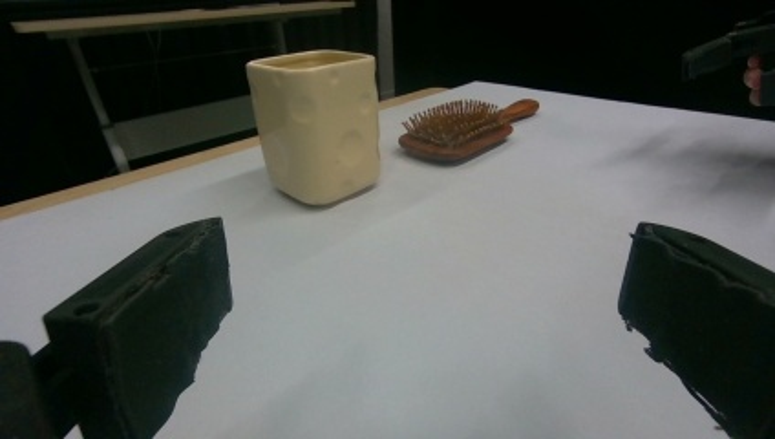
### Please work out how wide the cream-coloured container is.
0.098 m.

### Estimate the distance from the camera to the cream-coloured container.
0.279 m.

